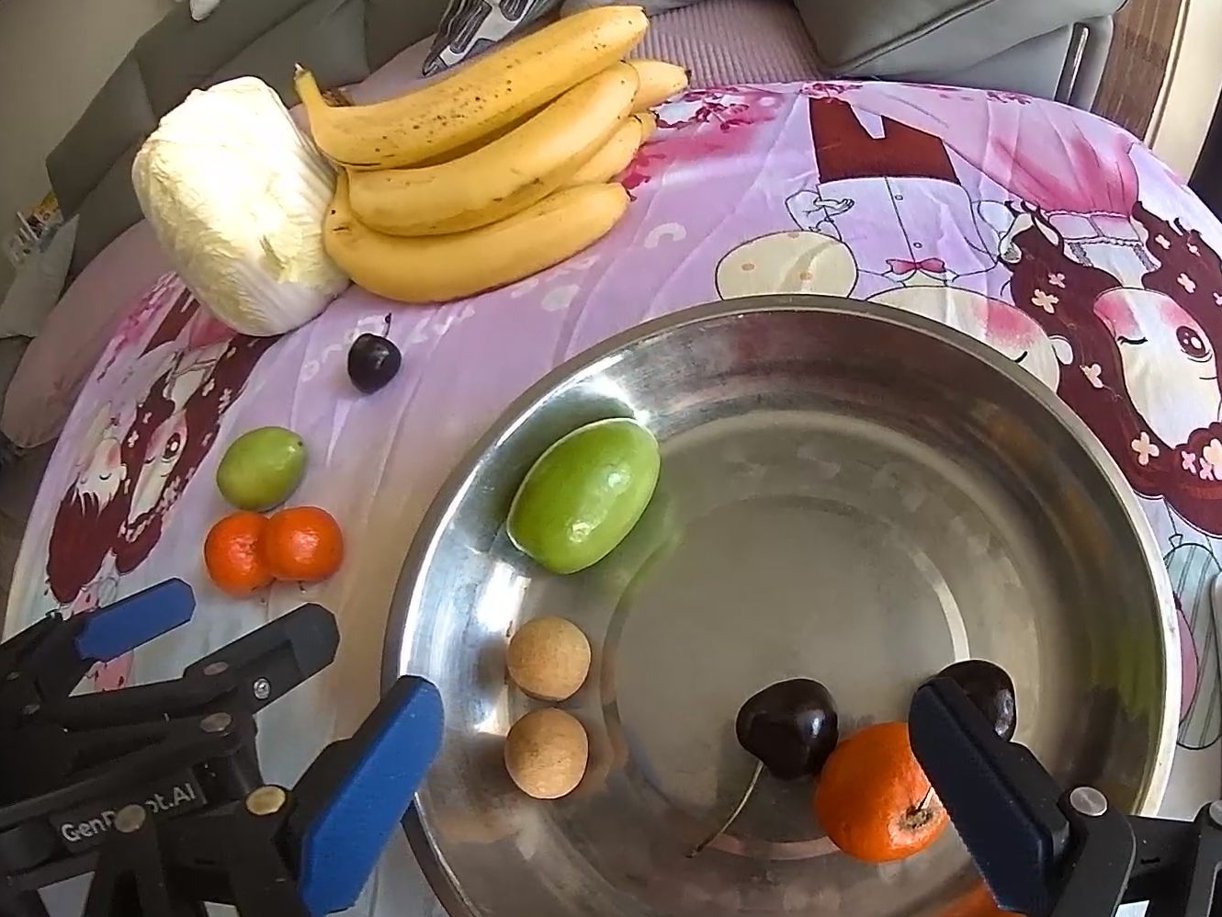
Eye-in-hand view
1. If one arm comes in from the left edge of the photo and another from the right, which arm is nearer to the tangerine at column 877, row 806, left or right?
Right.
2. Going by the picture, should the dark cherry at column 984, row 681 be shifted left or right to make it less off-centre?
Left.
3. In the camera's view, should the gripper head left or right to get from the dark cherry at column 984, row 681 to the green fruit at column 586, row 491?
Left.
